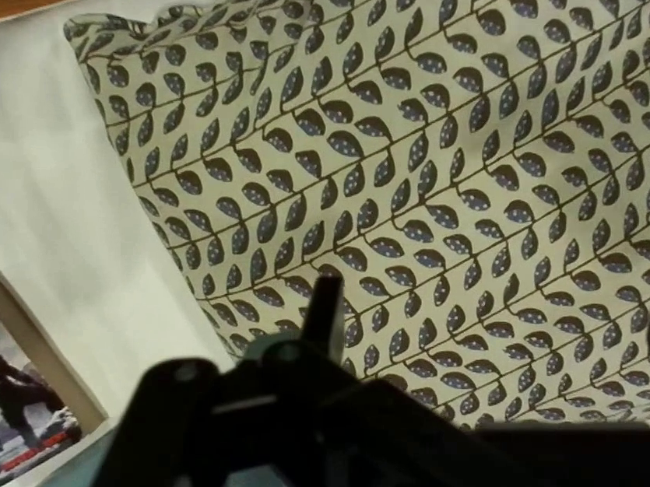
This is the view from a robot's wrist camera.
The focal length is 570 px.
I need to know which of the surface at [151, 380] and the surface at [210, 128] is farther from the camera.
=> The surface at [210, 128]
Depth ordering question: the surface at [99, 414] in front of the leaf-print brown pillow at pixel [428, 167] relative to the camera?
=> No
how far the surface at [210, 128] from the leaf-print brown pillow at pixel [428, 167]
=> 135 mm
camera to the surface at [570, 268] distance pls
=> 349 mm
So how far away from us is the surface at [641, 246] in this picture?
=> 346 mm
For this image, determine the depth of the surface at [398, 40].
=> 328 mm
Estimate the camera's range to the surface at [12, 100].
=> 529 mm
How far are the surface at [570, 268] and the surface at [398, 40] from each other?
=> 177 mm
